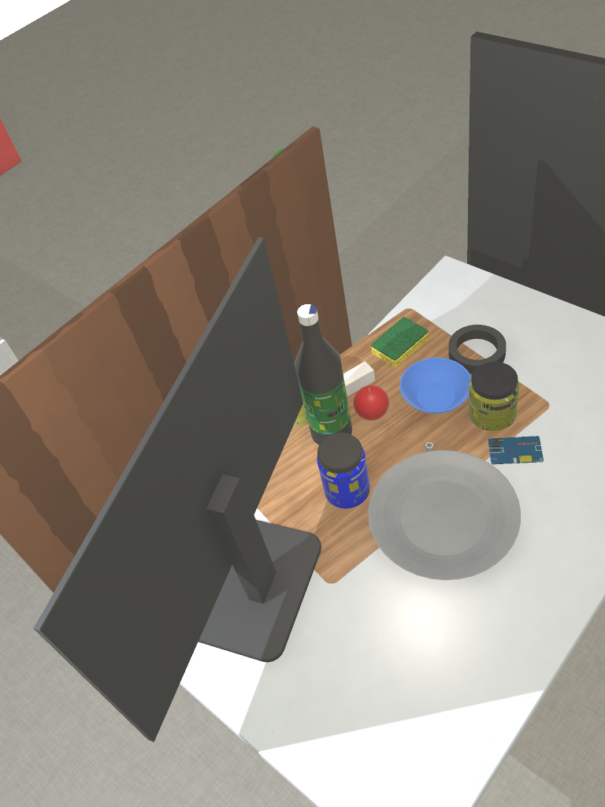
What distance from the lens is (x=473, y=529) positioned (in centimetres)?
121.8

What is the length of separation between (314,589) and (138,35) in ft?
14.885

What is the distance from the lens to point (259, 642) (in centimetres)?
114.8

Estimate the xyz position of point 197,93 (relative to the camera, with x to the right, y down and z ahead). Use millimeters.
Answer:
(-575, -1695, 4195)

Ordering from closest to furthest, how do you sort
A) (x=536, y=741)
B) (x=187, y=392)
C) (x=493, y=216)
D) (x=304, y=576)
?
1. (x=187, y=392)
2. (x=304, y=576)
3. (x=493, y=216)
4. (x=536, y=741)

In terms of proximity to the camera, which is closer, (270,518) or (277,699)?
(277,699)

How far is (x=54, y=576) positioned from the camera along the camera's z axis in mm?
1618

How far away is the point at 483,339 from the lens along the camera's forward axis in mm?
1474

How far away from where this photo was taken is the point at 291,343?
1.931 m

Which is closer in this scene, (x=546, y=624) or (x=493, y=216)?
(x=546, y=624)

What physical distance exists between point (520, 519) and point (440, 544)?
129 mm

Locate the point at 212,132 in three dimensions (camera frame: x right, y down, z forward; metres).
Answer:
(-0.460, -1.385, 3.917)

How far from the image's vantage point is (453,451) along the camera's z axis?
1.296m

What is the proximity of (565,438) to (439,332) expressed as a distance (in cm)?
33.4

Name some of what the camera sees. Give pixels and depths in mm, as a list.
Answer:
- jar (343, 470): 1197 mm

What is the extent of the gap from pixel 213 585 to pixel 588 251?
39.30 inches

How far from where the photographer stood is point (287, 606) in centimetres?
117.8

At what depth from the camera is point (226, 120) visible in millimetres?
3964
